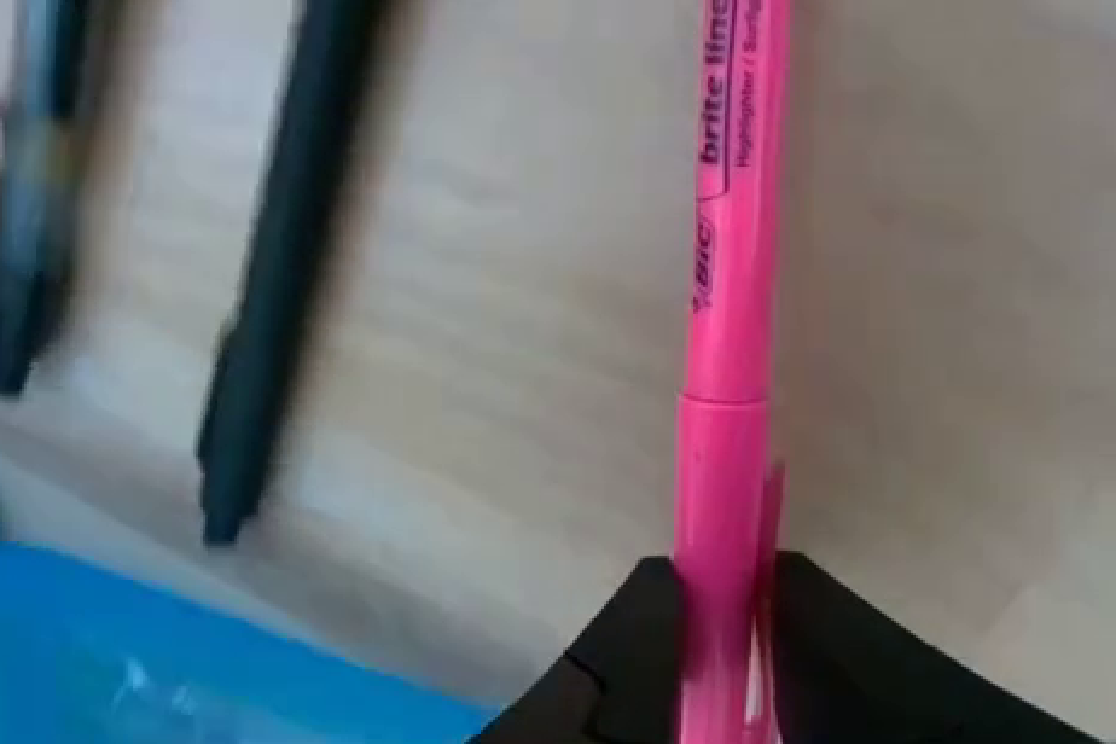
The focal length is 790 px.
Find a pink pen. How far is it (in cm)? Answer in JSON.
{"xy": [728, 486], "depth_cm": 9.4}
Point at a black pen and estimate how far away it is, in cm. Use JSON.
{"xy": [327, 80], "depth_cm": 10.5}
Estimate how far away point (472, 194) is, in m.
0.111
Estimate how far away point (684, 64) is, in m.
0.098
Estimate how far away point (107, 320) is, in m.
0.137
